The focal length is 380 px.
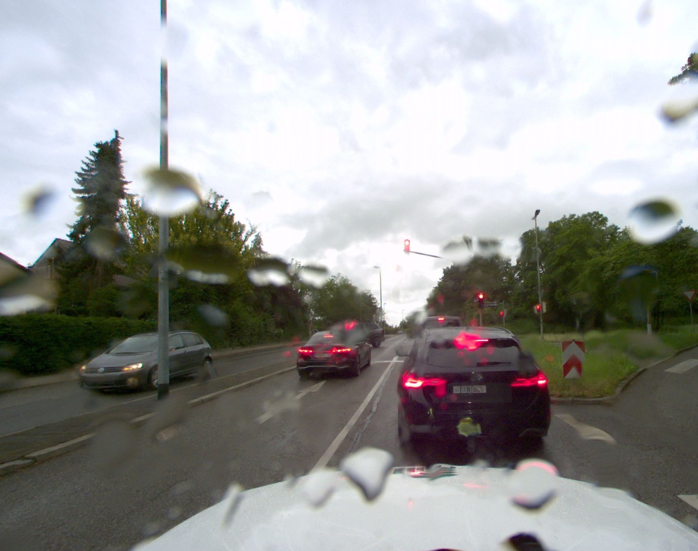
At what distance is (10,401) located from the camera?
441 inches

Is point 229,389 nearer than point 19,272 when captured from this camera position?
Yes

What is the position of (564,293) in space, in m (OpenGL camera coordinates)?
(28.24, -2.11, -45.61)

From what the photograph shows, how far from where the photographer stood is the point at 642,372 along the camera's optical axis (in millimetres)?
8886

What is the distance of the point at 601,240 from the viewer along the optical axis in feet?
123

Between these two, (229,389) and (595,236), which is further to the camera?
(595,236)

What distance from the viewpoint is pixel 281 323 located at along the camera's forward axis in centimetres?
4342

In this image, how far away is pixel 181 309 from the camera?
2537 cm

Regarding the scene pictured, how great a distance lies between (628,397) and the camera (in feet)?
20.2

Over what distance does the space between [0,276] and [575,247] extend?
49.5 meters

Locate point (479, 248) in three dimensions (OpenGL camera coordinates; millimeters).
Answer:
(21356, 4395, -59712)

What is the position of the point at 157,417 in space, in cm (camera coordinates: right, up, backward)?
(-326, -250, -716)

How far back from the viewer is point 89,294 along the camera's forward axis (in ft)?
93.0

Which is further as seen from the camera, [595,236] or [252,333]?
[595,236]

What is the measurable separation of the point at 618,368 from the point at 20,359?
19710 millimetres

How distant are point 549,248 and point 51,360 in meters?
47.8

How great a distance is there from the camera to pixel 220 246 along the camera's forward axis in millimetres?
30051

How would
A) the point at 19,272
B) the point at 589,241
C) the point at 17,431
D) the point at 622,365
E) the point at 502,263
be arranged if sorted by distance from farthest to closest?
the point at 502,263
the point at 589,241
the point at 19,272
the point at 622,365
the point at 17,431

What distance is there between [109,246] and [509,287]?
47.2 metres

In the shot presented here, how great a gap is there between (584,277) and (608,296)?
1.67 meters

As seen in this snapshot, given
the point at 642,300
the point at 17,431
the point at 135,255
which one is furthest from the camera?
the point at 135,255

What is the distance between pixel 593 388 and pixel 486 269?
56147 mm

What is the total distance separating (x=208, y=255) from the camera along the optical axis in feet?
92.3
